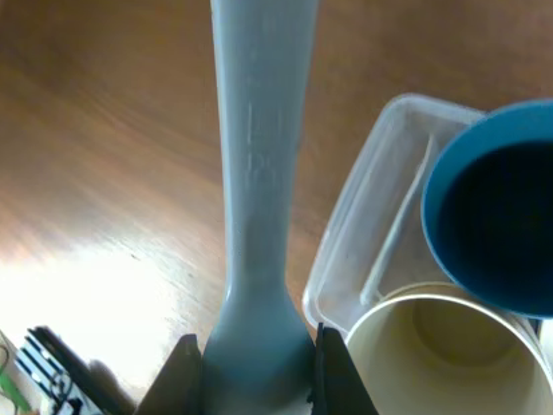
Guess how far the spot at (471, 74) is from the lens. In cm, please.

38.8 centimetres

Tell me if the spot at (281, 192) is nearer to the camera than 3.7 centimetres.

no

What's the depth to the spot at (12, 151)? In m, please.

0.656 metres

